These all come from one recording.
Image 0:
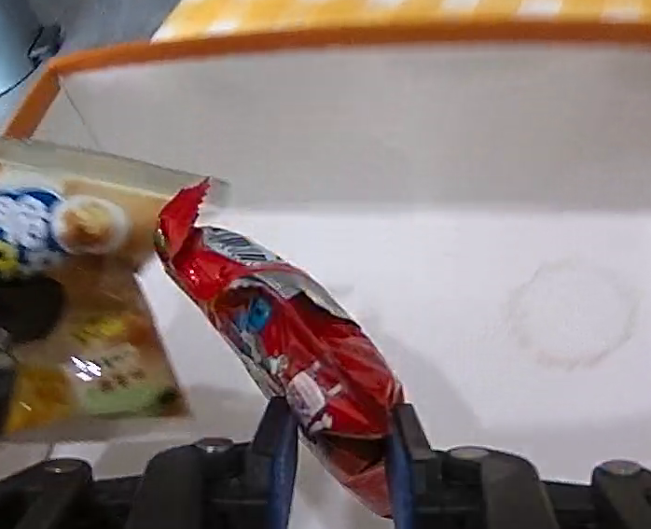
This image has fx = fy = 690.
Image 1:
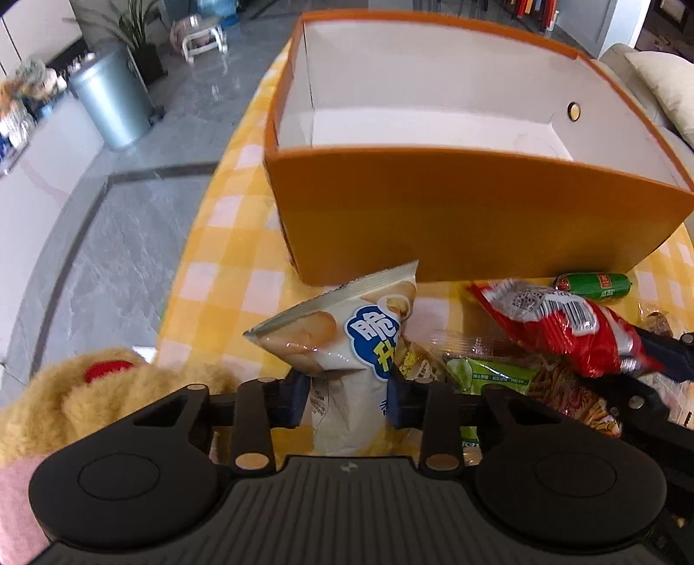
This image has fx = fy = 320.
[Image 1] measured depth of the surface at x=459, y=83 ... 0.28m
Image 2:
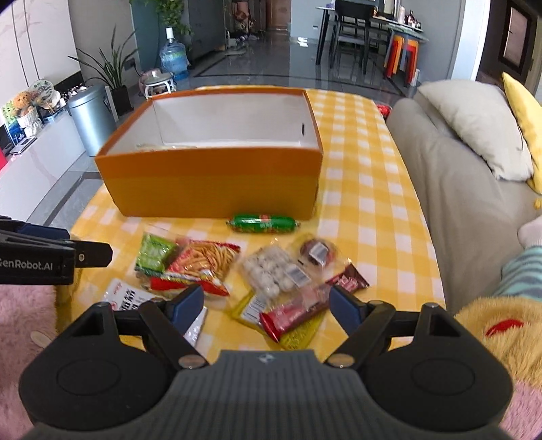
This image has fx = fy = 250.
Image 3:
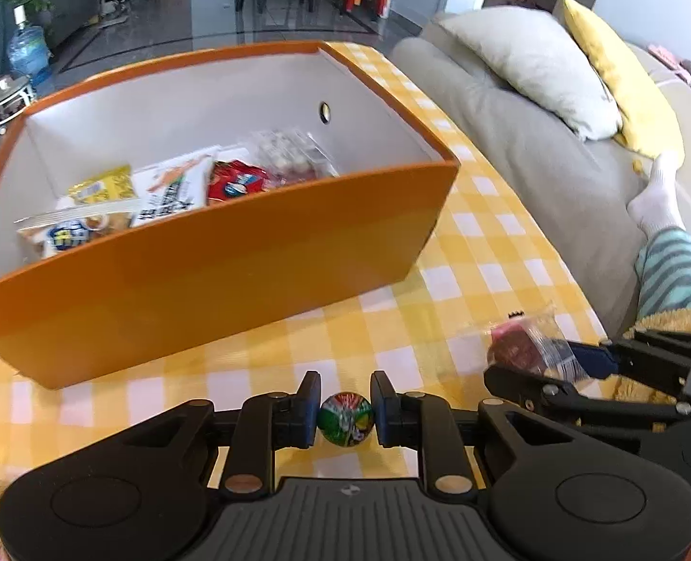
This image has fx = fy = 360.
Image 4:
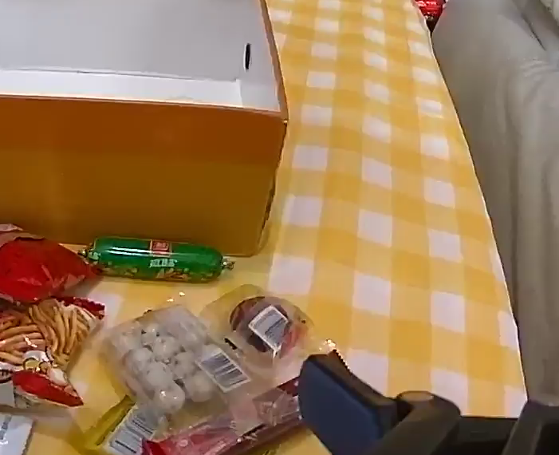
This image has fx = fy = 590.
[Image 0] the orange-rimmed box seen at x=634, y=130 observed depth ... 0.28m
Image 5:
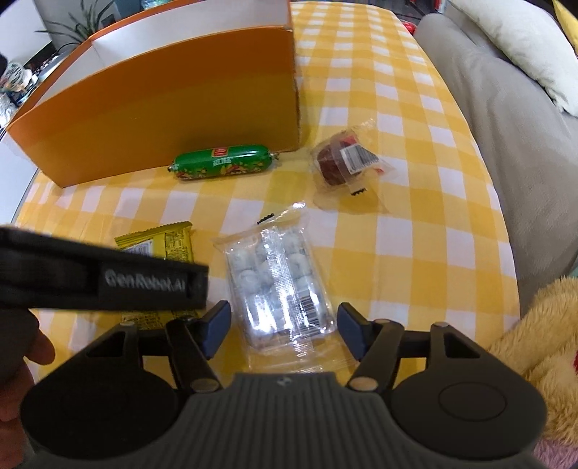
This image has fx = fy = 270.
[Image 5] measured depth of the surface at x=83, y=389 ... 0.04m
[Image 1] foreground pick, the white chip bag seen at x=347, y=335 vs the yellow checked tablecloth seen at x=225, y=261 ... the white chip bag
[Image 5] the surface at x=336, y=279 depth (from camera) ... 0.17m
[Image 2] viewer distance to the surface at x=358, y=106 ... 0.63m
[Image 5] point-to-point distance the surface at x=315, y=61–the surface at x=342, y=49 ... 0.06m
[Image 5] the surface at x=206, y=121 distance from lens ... 0.19m
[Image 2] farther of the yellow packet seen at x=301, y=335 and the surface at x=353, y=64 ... the surface at x=353, y=64
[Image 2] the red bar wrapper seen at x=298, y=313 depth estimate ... 0.24m
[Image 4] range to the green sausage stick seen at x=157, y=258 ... 0.36m
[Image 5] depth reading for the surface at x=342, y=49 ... 0.31m
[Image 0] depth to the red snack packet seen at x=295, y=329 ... 0.13m
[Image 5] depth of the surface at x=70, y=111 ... 0.15m
